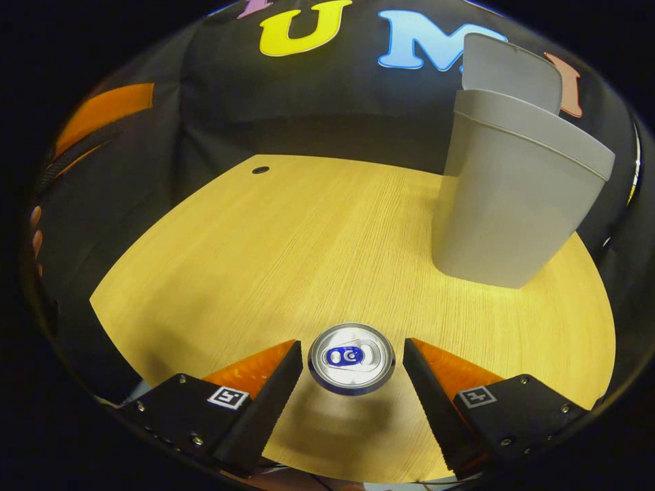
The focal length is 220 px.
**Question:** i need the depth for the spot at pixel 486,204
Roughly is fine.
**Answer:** 17 centimeters.

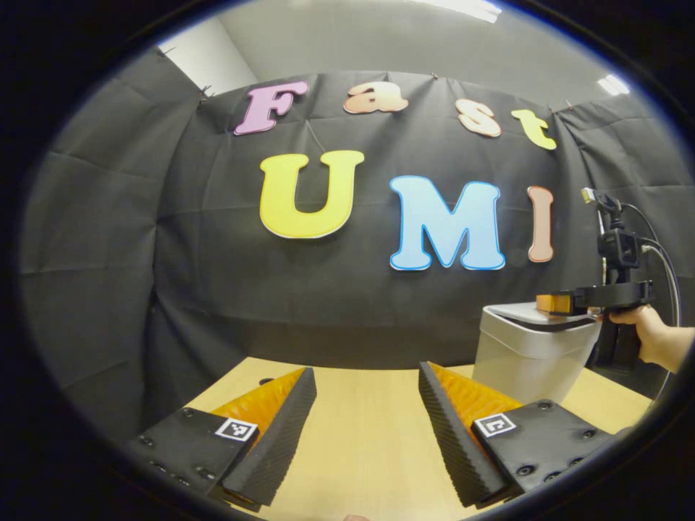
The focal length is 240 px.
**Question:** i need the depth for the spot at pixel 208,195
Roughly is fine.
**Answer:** 73 centimeters.

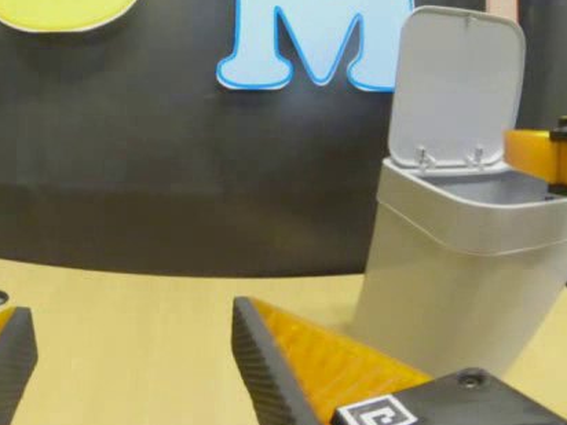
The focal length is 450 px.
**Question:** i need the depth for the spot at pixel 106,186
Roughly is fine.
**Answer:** 71 centimeters.

